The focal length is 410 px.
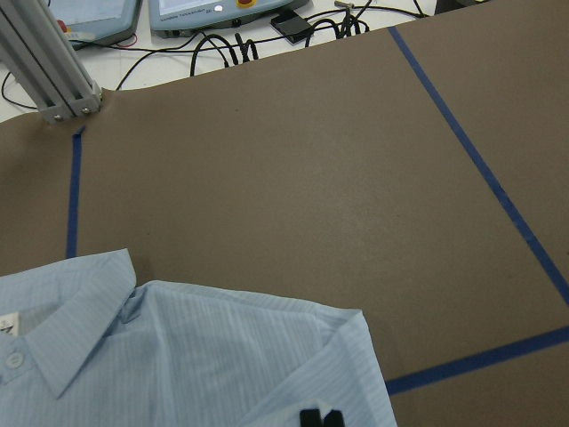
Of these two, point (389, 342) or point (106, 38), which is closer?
point (389, 342)

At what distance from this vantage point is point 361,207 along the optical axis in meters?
0.38

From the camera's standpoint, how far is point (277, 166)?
16.60 inches

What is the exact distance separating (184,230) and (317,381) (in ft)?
0.61

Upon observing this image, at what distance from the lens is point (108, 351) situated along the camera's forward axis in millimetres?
332

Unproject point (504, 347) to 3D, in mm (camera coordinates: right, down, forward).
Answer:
(162, 100, 304)

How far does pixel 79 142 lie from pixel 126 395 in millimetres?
293

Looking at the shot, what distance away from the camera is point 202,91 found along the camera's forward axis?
497 millimetres

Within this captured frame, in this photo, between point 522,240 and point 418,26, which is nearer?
point 522,240

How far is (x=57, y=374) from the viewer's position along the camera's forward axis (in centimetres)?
32.5

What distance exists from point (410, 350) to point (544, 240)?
15.3cm

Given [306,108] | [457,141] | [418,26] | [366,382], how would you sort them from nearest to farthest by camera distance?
[366,382]
[457,141]
[306,108]
[418,26]

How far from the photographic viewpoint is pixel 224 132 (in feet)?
1.50

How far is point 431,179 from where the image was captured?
0.39 metres

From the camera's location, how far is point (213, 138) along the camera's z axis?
17.84 inches

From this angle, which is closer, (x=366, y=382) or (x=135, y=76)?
(x=366, y=382)

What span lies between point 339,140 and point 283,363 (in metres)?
0.23

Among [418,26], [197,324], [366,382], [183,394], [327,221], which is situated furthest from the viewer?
[418,26]

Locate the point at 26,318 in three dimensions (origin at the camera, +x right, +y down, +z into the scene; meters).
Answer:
(-0.226, 0.093, 0.358)

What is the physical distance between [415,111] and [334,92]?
3.66 inches

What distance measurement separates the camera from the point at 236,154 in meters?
0.44

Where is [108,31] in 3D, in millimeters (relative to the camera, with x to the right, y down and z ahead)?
(-315, -320, 727)

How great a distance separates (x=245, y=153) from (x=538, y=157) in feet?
0.94
